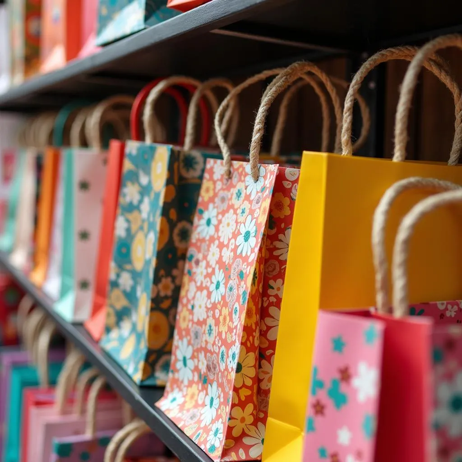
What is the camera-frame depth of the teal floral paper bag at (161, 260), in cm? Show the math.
Edges: (175, 146), (137, 383)
True span across the line of sight ~ 36.6 cm
Span in pixels = sqrt((175 - 137)**2 + (383 - 146)**2) = 240 px
Focal length ~ 580 px
Depth = focal length * true span / span in pixels = 580 * 36.6 / 240 = 88.5 cm
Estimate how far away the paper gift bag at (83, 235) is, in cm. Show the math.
Edges: (86, 149), (75, 322)
True span across the line of sight ~ 37.3 cm
Span in pixels = sqrt((86 - 75)**2 + (322 - 149)**2) = 173 px
Depth = focal length * true span / span in pixels = 580 * 37.3 / 173 = 125.1 cm
